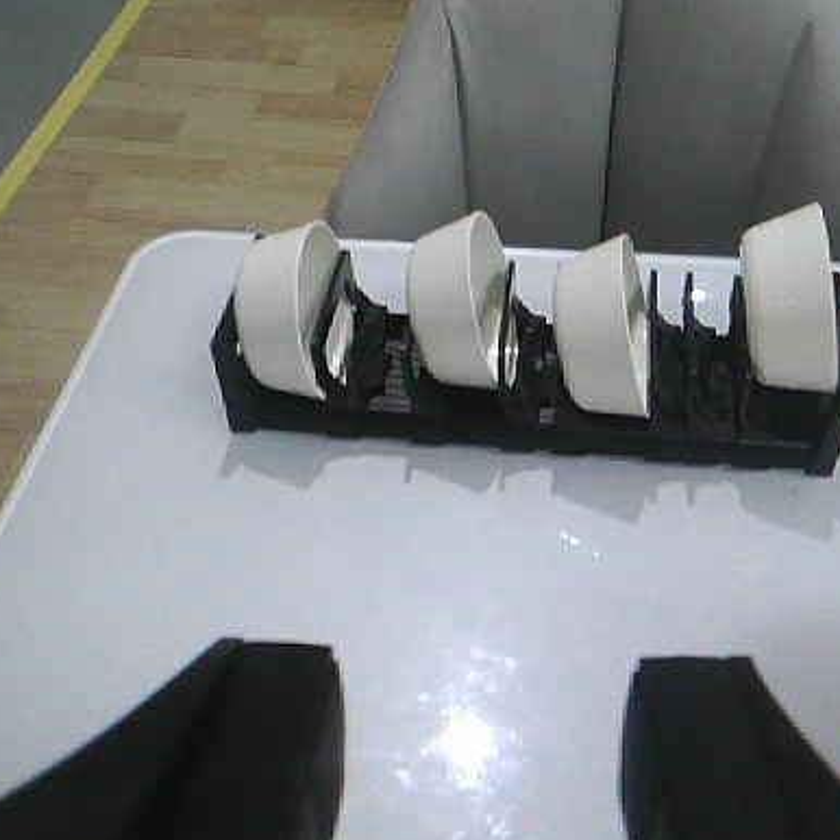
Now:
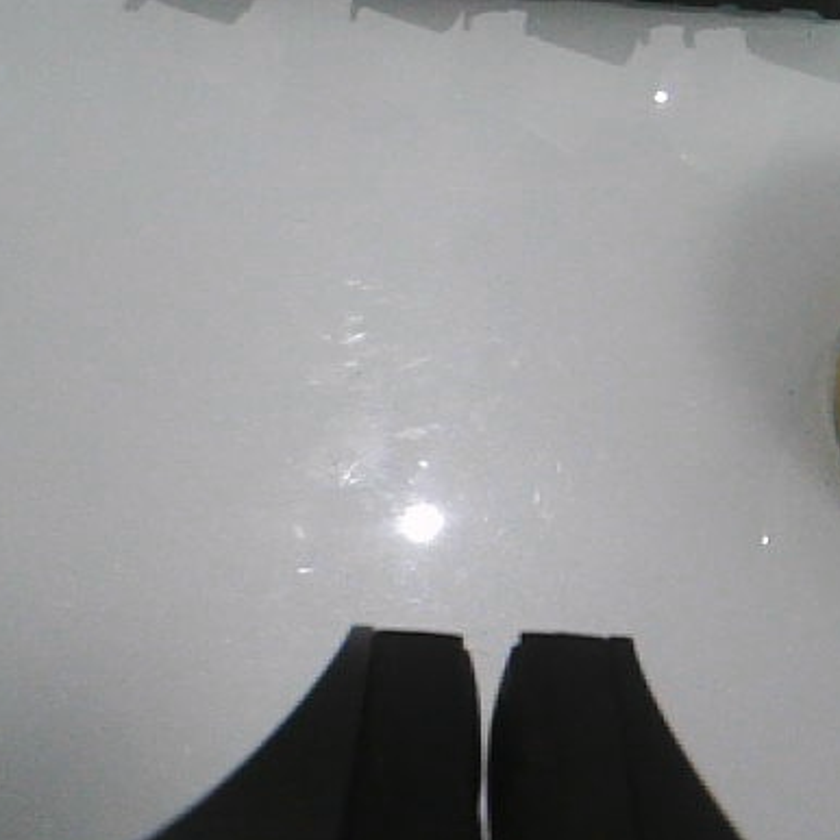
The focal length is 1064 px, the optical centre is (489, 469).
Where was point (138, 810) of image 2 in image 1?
out of view
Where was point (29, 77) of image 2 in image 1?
[140, 546]
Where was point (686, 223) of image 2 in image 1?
hidden
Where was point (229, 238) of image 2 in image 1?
hidden
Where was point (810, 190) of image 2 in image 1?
[797, 652]
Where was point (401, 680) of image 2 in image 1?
on the gripper
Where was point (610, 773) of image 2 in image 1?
on the gripper
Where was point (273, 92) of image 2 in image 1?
[340, 557]
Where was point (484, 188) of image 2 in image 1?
[516, 652]
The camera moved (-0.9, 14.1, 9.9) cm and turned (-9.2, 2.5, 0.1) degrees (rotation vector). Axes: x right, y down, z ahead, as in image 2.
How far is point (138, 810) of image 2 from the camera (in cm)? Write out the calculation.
Same point in image 1: out of view, so can't triangulate
Depth: about 34.3 cm
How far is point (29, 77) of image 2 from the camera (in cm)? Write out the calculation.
Same point in image 1: (140, 546)
Lens distortion: small
With the camera's turn undone = (140, 546) rotated by (9.2, -2.5, -0.1) degrees = (87, 375)
Disparity in y = 375 - 77 = 298 px
Pixels from centre = 375 - 469 = -94 px
Depth = (focal length * move down - pixels from centre * move ahead) / disparity = (1064 * 14.1 - (-94) * 9.9) / 298 = (15002.4 - (-930.6)) / 298 = 15933 / 298 = 53.5 cm
